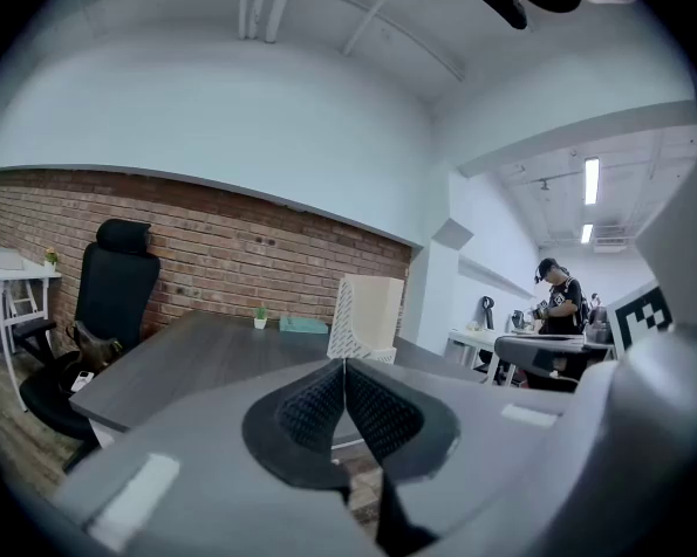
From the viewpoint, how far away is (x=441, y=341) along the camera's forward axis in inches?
55.65

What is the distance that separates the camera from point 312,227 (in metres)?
1.07

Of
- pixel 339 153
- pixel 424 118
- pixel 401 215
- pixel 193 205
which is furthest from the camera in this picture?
pixel 424 118

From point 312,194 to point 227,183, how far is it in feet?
1.50

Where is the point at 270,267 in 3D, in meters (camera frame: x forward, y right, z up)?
(0.975, -0.454, 0.063)

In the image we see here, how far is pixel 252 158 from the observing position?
2.538 ft

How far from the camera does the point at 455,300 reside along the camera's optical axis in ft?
6.01

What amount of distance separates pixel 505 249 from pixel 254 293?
137.61 inches

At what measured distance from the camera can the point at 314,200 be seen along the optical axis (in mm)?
944

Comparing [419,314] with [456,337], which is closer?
[419,314]

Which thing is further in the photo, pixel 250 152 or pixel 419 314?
pixel 419 314

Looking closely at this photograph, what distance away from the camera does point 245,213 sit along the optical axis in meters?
0.89

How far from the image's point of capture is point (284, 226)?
1.00 meters

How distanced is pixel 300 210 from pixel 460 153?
1.48m

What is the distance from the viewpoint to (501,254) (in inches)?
88.89

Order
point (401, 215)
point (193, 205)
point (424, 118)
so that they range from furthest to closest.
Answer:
point (424, 118)
point (401, 215)
point (193, 205)

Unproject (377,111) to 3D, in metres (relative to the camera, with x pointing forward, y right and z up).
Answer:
(1.123, 0.239, 1.390)

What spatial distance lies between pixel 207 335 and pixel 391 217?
1.25 meters

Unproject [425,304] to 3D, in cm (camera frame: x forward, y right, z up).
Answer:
(130.3, 60.1, -20.8)

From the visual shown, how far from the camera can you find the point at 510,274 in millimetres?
2458

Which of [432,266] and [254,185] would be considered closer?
[254,185]

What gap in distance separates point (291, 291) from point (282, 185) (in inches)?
24.08

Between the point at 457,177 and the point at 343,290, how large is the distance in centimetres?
144.4
